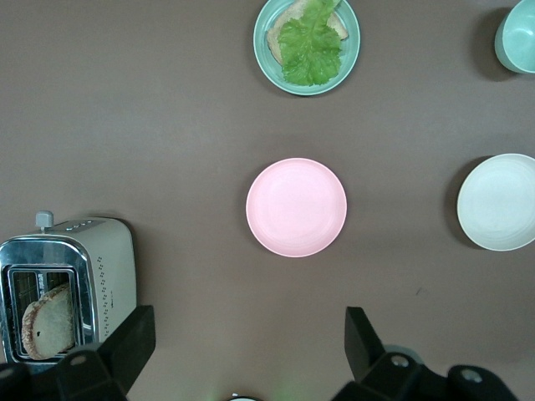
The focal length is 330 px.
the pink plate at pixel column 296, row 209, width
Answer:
~20.1 cm
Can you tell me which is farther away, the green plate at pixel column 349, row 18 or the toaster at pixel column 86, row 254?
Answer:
The green plate
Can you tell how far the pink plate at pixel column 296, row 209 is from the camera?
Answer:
~66.3 cm
